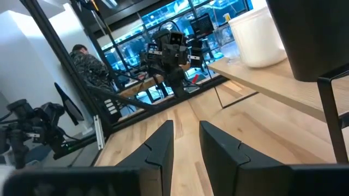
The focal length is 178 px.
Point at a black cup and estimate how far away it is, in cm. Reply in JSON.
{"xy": [313, 35], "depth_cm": 16.9}
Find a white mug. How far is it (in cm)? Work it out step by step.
Position in the image: (256, 35)
Opposite edges: (246, 12), (267, 66)
Size in the image = √((267 − 246)² + (66 − 12)²) = 58 px
Real size ≈ 8.8 cm
Depth = focal length × real size ÷ size in the image = 178 × 8.8 ÷ 58 = 27.0 cm
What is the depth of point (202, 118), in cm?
55.8
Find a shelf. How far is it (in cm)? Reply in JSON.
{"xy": [272, 82], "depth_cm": 23.4}
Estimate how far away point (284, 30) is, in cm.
19.2
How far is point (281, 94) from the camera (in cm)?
19.9
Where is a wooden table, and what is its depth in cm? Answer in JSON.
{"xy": [183, 141], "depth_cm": 48.2}
